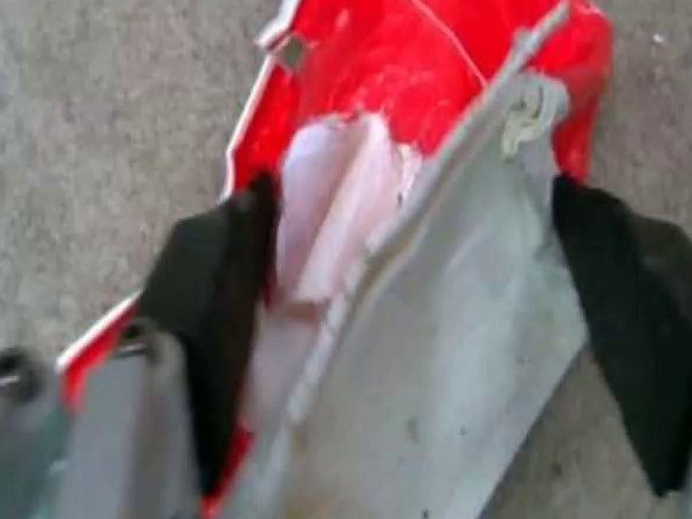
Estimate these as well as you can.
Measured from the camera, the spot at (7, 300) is 17.5 cm away.
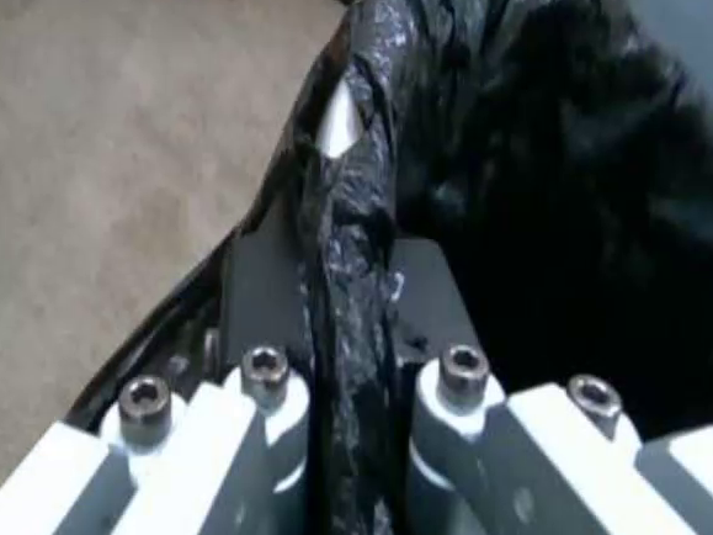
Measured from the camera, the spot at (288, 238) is 11.5 cm away.
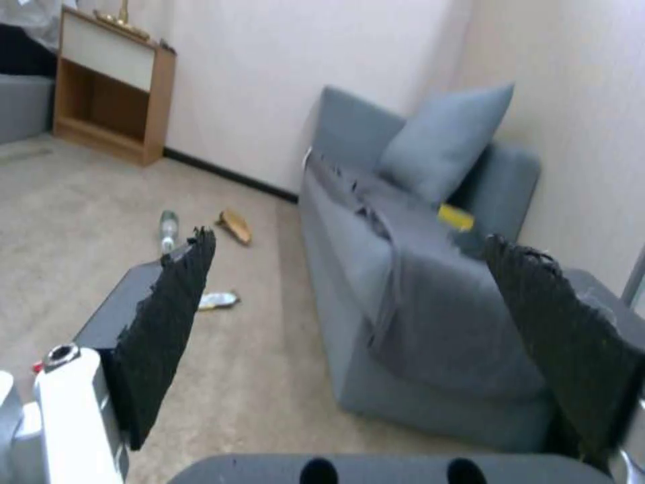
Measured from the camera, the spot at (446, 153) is 134.5 cm away.
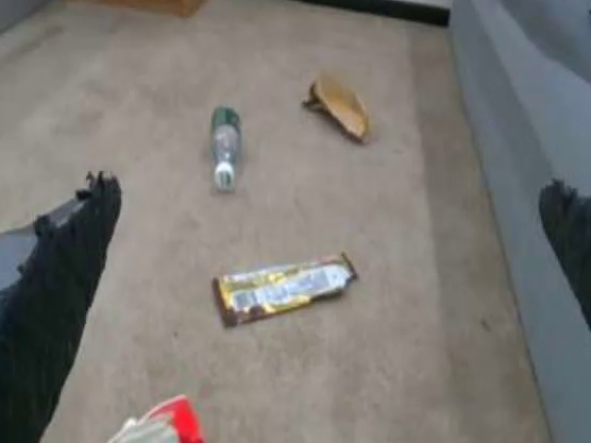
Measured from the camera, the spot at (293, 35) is 152.3 cm away.
